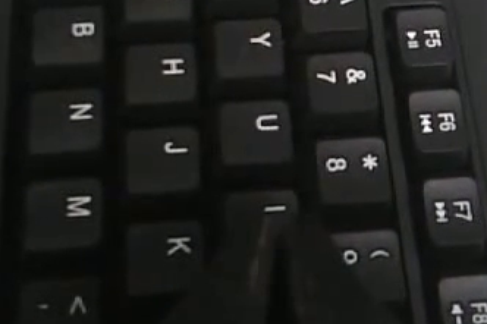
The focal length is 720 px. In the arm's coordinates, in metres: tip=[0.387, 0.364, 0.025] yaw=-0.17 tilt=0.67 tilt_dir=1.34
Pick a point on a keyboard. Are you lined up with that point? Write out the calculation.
Keyboard: at (157, 13)
Where the gripper would land, going straight down: (270, 308)
Offset right in the picture ≈ -0.026 m
Offset up in the picture ≈ 0.061 m
Picture right, in the arm's axes = (cos(yaw), sin(yaw)) = (cos(-0.17), sin(-0.17)) = (0.986, -0.169)
Picture up, in the arm's axes = (-sin(yaw), cos(yaw)) = (0.169, 0.986)
Move = offset right × picture right + offset up × picture up = -0.026 × (0.986, -0.169) + 0.061 × (0.169, 0.986) = (-0.015, 0.065) m
New position = tip + move = (0.387, 0.364) + (-0.015, 0.065) = (0.372, 0.429) m
Distance to move = √((-0.015)² + 0.065²) = 0.067 m
Lined up (within 0.02 m)? 0.067 ≥ 0.02, so no
